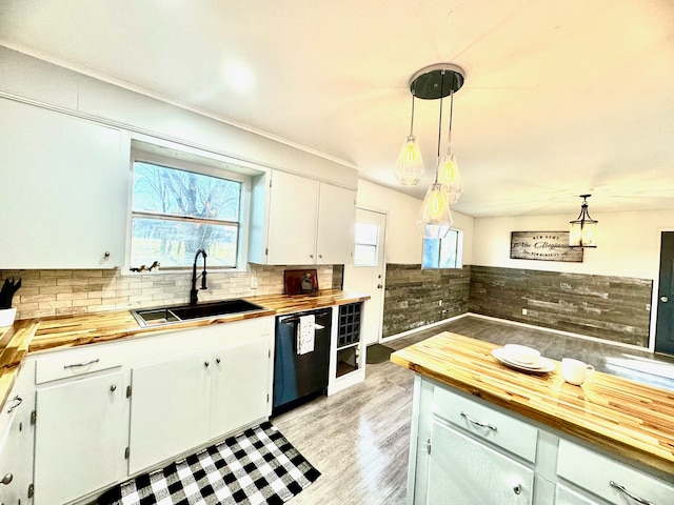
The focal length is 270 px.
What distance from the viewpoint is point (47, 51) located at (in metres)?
1.43

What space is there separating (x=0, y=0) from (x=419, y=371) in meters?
2.45

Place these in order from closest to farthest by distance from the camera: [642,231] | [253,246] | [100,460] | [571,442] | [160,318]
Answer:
[571,442]
[100,460]
[160,318]
[253,246]
[642,231]

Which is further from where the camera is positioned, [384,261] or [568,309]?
[568,309]

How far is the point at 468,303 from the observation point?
6.42 m

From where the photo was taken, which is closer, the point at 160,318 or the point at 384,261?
the point at 160,318

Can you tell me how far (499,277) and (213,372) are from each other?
19.9 feet

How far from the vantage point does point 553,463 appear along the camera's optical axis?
1002 mm

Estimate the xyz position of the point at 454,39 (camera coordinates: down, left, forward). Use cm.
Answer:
(-94, -52, 120)

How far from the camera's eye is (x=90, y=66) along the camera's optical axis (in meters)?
1.55

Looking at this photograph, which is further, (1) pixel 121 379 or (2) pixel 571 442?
(1) pixel 121 379

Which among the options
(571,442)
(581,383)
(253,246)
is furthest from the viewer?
(253,246)

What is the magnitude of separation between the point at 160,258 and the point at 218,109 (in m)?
1.24

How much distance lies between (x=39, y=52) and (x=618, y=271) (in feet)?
24.3

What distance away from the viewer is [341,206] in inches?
118

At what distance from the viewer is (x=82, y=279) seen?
180 cm

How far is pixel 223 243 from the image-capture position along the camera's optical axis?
255cm

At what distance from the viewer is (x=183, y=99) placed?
6.16 feet

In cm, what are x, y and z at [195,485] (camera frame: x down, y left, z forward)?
(140, 85, 163)

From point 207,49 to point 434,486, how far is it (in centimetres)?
243

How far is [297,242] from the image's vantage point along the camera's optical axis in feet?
8.68

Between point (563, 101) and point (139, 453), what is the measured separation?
329cm

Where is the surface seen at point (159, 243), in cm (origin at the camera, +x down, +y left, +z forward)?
(-7, 142, 218)
